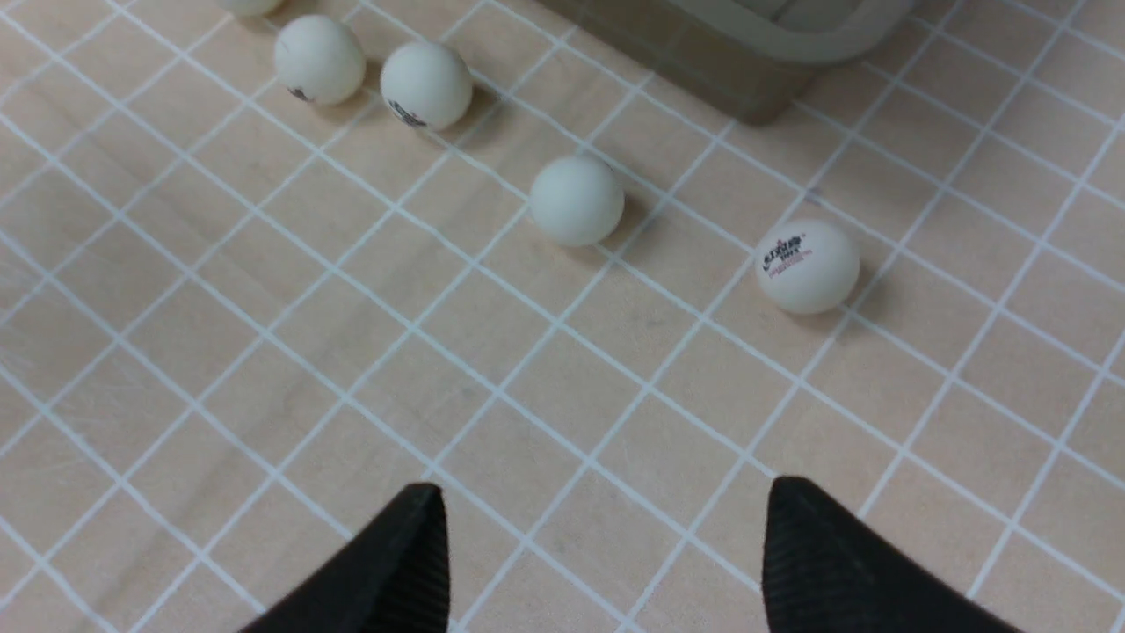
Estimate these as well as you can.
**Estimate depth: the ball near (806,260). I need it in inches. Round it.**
It's 12 in away.

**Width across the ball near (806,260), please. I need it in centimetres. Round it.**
I'd estimate 4 cm.

